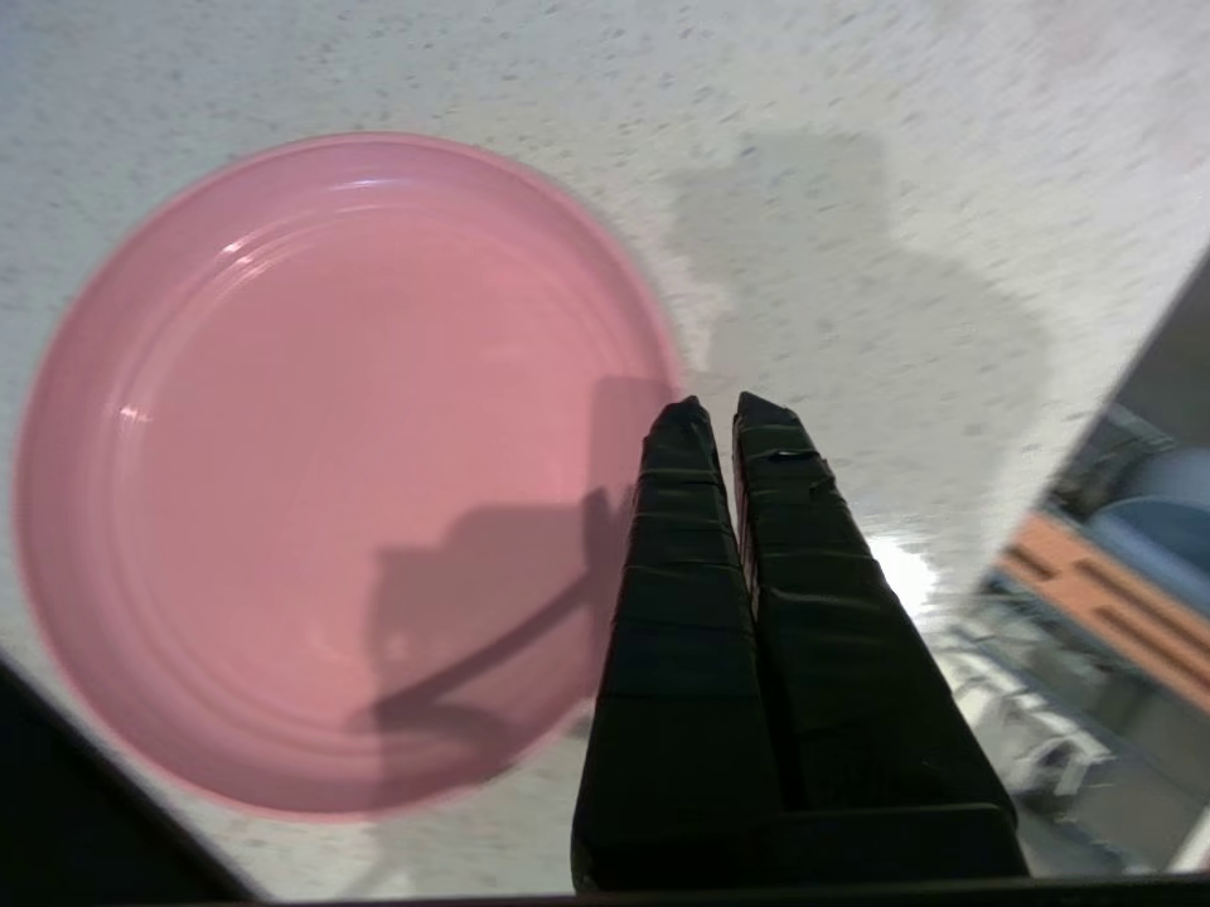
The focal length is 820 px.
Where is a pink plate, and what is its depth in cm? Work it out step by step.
Location: (329, 465)
Edge pixels: (242, 803), (422, 140)
Size in pixels = √((422 - 242)² + (803 - 140)²) = 687 px
True size ≈ 21.0 cm
Depth = focal length × true size / size in pixels = 820 × 21.0 / 687 = 25.1 cm
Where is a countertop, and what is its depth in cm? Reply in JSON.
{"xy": [923, 153], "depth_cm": 27.6}
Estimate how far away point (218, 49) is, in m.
0.298
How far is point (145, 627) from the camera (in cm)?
24.9
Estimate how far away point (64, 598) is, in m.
0.243
